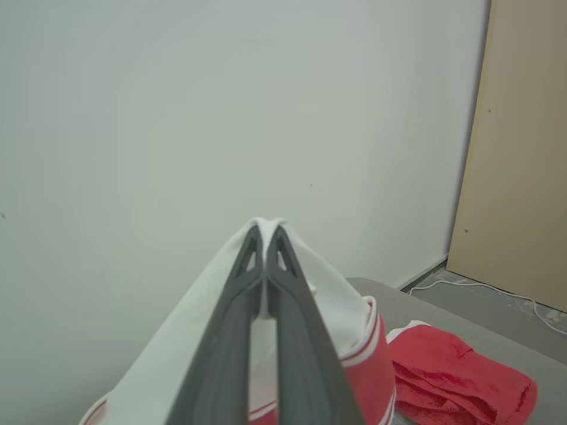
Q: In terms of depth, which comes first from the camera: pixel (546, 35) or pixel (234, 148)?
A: pixel (234, 148)
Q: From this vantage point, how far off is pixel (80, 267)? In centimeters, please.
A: 40.1 centimeters
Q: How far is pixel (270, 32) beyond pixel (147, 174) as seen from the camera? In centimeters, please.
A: 8.0 centimeters
